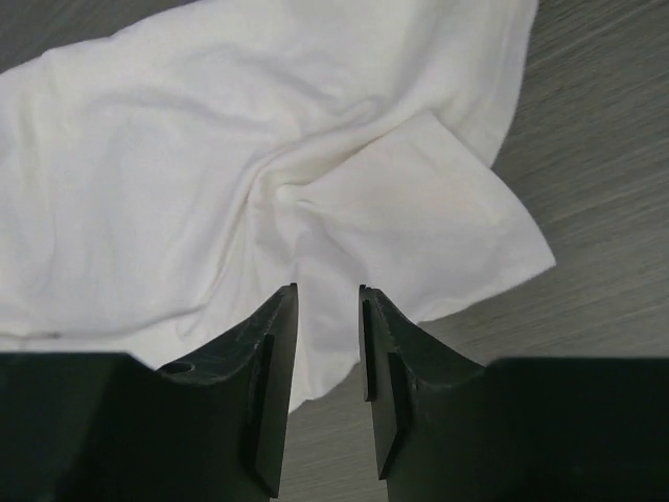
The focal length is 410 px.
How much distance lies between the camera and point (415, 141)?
26.3cm

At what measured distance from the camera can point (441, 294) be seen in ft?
0.861

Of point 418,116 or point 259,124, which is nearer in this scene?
point 418,116

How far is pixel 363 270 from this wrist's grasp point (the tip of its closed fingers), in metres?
0.132

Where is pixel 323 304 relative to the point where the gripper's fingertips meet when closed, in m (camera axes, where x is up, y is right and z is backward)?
(-0.021, -0.006, -0.142)

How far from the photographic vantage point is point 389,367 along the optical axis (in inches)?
3.10

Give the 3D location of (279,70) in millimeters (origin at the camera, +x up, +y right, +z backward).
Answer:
(130, -41, -294)

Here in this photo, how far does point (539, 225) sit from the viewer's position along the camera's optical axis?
241 millimetres

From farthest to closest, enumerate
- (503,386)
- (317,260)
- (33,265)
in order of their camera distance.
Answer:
(33,265)
(317,260)
(503,386)

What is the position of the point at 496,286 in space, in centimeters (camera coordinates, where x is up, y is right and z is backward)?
(-2.2, 9.8, -25.1)

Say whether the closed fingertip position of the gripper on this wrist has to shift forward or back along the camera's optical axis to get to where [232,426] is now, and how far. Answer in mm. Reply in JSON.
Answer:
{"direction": "back", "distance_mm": 95}

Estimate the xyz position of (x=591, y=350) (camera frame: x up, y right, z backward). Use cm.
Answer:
(-5.8, 14.8, -23.5)

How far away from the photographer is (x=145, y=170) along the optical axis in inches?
13.39

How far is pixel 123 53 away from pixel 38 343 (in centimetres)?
28.7

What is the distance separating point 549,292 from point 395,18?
0.197 m

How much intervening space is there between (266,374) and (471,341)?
213 mm

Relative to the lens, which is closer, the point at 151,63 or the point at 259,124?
the point at 259,124

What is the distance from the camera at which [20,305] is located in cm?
40.6

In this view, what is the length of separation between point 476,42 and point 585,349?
0.194 metres

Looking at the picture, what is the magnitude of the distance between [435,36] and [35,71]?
0.370 m

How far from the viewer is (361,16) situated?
0.272 metres

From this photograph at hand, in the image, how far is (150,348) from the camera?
349 mm

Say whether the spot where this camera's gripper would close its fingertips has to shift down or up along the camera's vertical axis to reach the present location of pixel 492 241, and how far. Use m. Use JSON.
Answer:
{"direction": "up", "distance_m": 0.024}

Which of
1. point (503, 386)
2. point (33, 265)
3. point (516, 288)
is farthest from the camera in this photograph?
point (33, 265)

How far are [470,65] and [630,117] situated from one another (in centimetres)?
9.3

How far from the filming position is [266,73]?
29.8 centimetres

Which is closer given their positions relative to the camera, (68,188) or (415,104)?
(415,104)
